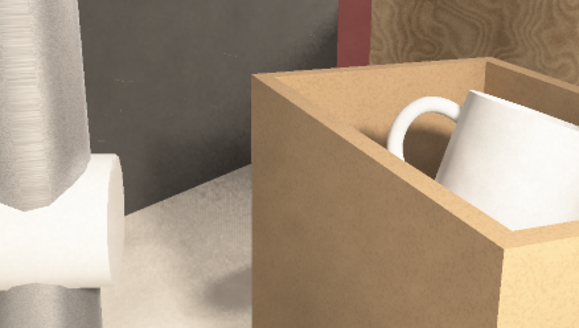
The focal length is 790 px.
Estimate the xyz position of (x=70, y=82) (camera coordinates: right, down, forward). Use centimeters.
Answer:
(-11.4, -4.2, 41.3)

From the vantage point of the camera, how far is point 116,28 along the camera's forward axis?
0.805 metres

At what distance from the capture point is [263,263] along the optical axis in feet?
1.899

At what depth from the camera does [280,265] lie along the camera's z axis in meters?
0.542

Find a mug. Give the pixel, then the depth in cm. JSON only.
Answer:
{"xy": [513, 159], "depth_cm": 43.5}

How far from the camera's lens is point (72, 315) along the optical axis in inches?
18.08

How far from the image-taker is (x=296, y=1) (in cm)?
104.5

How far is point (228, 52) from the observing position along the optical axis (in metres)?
0.953

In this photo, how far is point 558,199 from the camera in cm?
43.6

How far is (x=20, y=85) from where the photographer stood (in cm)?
39.5
